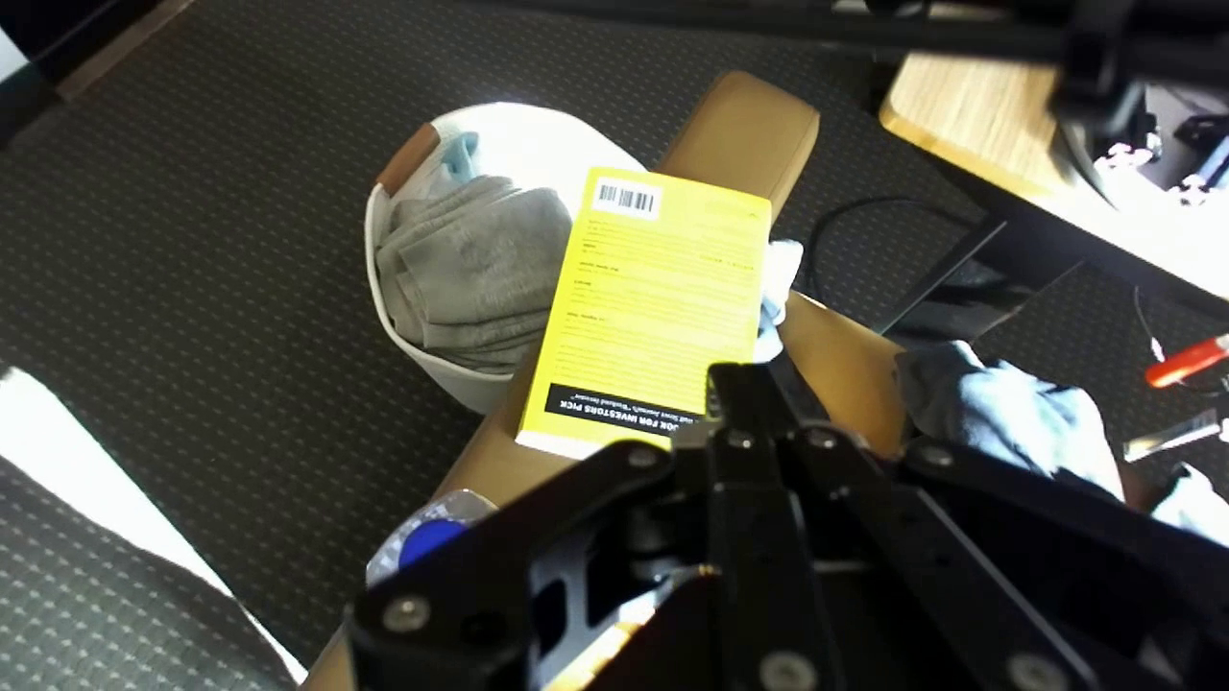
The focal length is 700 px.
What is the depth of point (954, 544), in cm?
9.2
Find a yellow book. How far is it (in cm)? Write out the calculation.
Position in the image: (655, 310)
Opposite edges: (554, 298), (752, 350)
Apparent size = √((752 - 554)² + (350 - 298)²) = 205 px
Actual size ≈ 13.6 cm
Distance from the camera = focal length · actual size / apparent size = 700 · 13.6 / 205 = 46.4 cm
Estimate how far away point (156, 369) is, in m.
1.132
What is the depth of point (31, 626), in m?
0.978
